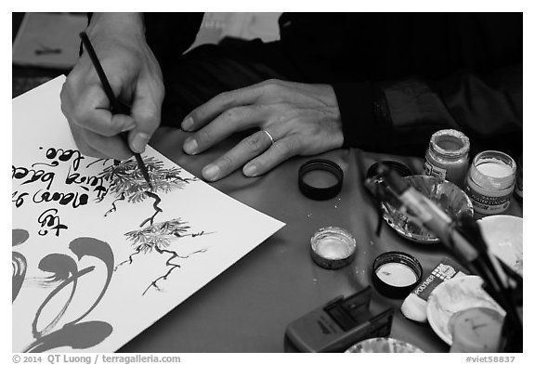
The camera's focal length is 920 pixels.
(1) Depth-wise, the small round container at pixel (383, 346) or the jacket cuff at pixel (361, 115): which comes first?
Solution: The small round container.
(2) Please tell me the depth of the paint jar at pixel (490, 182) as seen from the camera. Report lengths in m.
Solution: Roughly 1.034 meters.
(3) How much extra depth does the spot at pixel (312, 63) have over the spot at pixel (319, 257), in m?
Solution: Around 0.290 meters, I think.
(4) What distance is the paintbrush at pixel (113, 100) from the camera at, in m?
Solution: It's roughly 1.052 meters from the lens.
